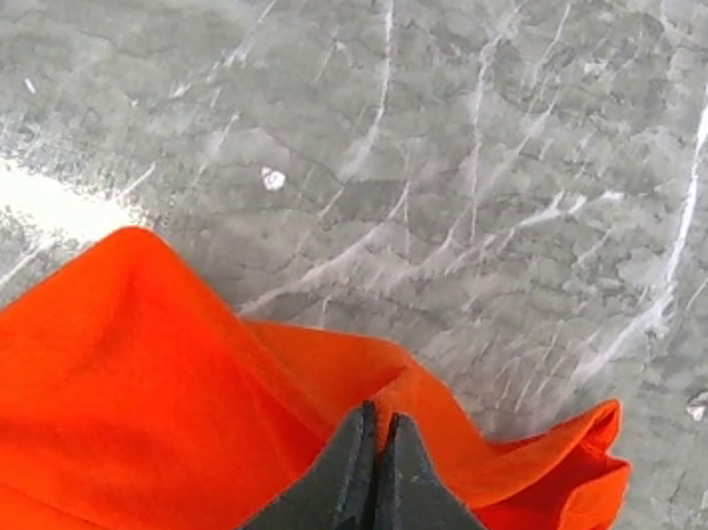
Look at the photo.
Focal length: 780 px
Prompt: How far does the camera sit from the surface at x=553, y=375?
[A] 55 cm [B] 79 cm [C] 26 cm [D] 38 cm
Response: [C] 26 cm

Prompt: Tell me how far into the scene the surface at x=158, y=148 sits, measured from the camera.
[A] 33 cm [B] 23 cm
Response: [B] 23 cm

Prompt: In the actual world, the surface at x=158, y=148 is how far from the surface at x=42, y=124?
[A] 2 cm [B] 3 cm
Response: [B] 3 cm

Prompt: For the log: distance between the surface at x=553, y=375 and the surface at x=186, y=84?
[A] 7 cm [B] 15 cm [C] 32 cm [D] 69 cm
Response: [B] 15 cm

